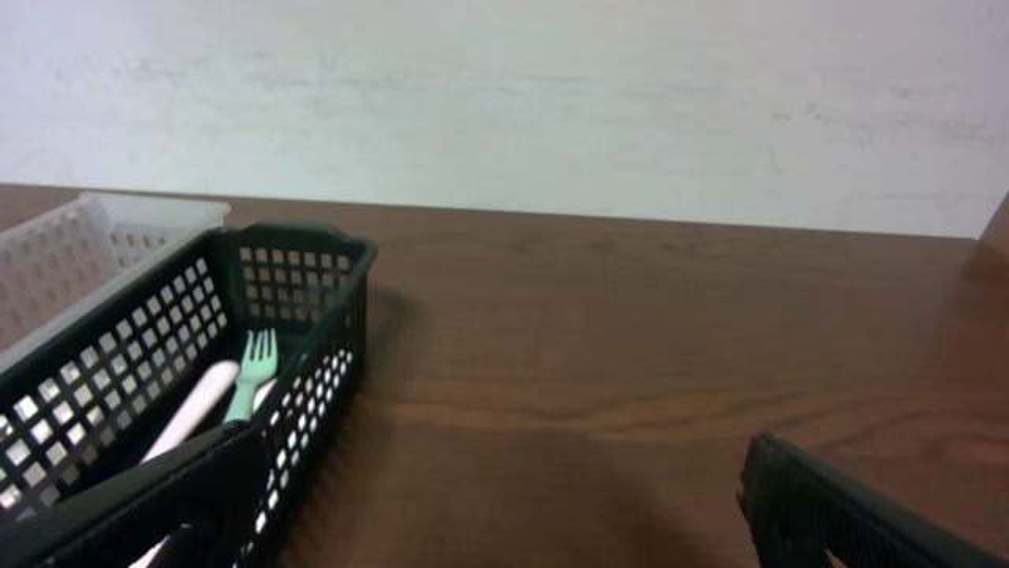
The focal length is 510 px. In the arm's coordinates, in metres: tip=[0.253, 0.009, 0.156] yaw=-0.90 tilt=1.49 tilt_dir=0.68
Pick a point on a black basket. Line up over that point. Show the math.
Black basket: pixel (92, 393)
Where the gripper would land: below the picture
Error right in the picture ~ -0.215 m
Error up in the picture ~ 0.134 m
Picture right, in the arm's axes = (cos(yaw), sin(yaw)) = (cos(-0.90), sin(-0.90)) = (0.622, -0.783)
Picture up, in the arm's axes = (-sin(yaw), cos(yaw)) = (0.783, 0.622)
Move = error right * picture right + error up * picture up = -0.215 * (0.622, -0.783) + 0.134 * (0.783, 0.622) = (-0.029, 0.252) m
New position = tip + move = (0.253, 0.009) + (-0.029, 0.252) = (0.224, 0.261) m
Distance to move = sqrt((-0.029)**2 + 0.252**2) = 0.254 m
Lined up before the move (within 0.02 m)? 0.254 >= 0.02, so no
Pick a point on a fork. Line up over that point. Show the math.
Fork: pixel (260, 357)
Where the gripper would land: below the picture
Error right in the picture ~ -0.172 m
Error up in the picture ~ 0.219 m
Picture right, in the arm's axes = (cos(yaw), sin(yaw)) = (cos(-0.90), sin(-0.90)) = (0.622, -0.783)
Picture up, in the arm's axes = (-sin(yaw), cos(yaw)) = (0.783, 0.622)
Move = error right * picture right + error up * picture up = -0.172 * (0.622, -0.783) + 0.219 * (0.783, 0.622) = (0.064, 0.271) m
New position = tip + move = (0.253, 0.009) + (0.064, 0.271) = (0.317, 0.280) m
Distance to move = sqrt(0.064**2 + 0.271**2) = 0.278 m
Lined up before the move (within 0.02 m)? 0.278 >= 0.02, so no
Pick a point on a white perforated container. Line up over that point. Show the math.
White perforated container: pixel (74, 253)
Where the gripper would land: below the picture
Error right in the picture ~ -0.312 m
Error up in the picture ~ 0.262 m
Picture right, in the arm's axes = (cos(yaw), sin(yaw)) = (cos(-0.90), sin(-0.90)) = (0.622, -0.783)
Picture up, in the arm's axes = (-sin(yaw), cos(yaw)) = (0.783, 0.622)
Move = error right * picture right + error up * picture up = -0.312 * (0.622, -0.783) + 0.262 * (0.783, 0.622) = (0.011, 0.407) m
New position = tip + move = (0.253, 0.009) + (0.011, 0.407) = (0.264, 0.416) m
Distance to move = sqrt(0.011**2 + 0.407**2) = 0.407 m
Lined up before the move (within 0.02 m)? 0.407 >= 0.02, so no
